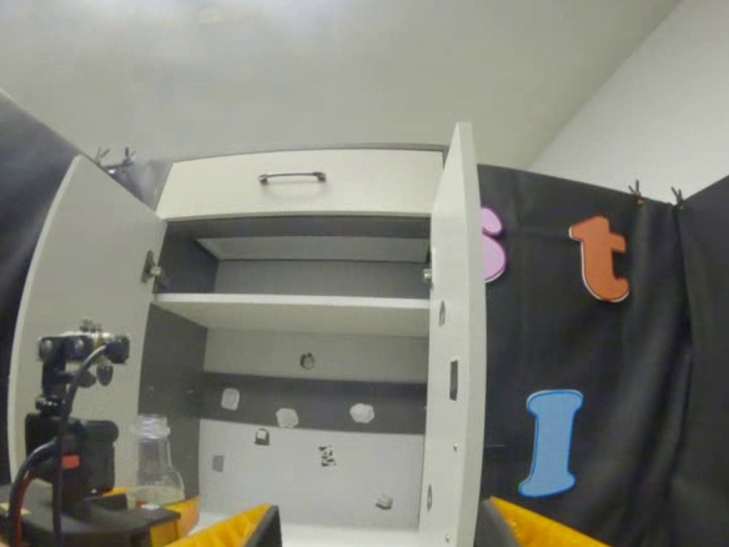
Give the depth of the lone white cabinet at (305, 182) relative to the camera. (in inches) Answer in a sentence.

In camera coordinates, the lone white cabinet at (305, 182) has a depth of 26.1 in.

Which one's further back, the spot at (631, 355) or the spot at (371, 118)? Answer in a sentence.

Of the spot at (631, 355) and the spot at (371, 118), the camera is farther from the spot at (371, 118).

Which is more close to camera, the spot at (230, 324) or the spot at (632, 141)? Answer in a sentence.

Between the spot at (632, 141) and the spot at (230, 324), the nearer to the camera turns out to be the spot at (230, 324).

